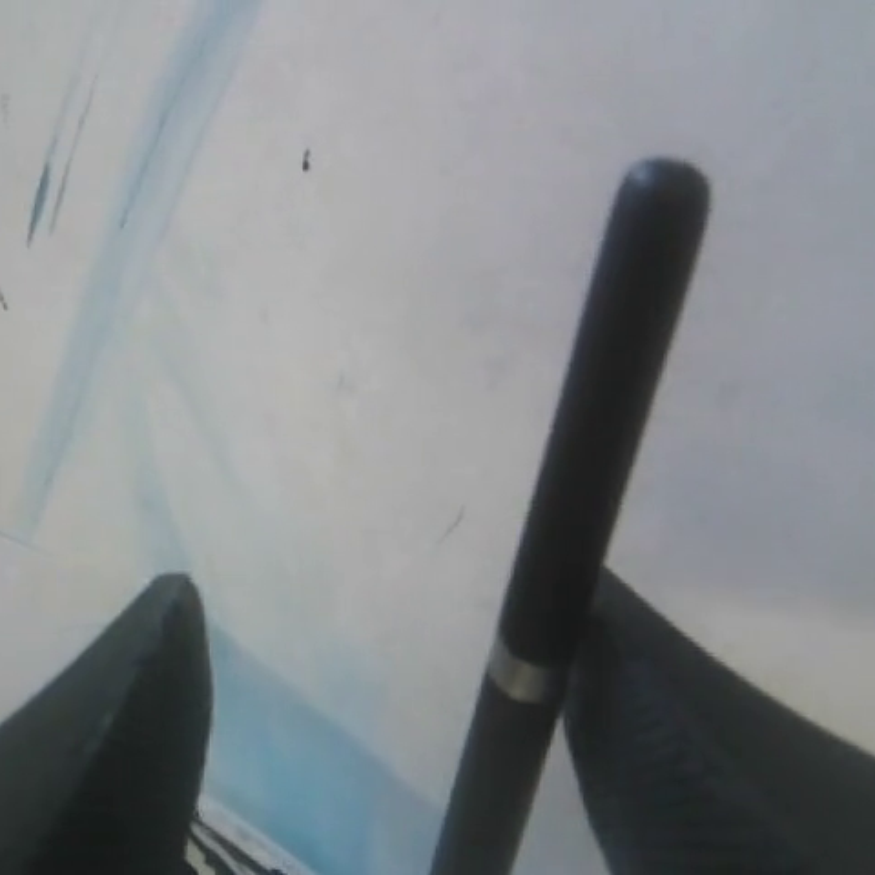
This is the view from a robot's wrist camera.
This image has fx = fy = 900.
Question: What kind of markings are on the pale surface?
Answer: It has light blue streaks and a few small dark marks.

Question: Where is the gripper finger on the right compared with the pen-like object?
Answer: Right next to it

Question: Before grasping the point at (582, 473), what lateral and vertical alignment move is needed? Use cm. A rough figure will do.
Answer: 2 centimetres to the right; 3 centimetres up.

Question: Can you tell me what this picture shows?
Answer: A slim, dark, pen-like object with a silver band is seen between two dark gripper fingers, over a pale surface with blue streaks.

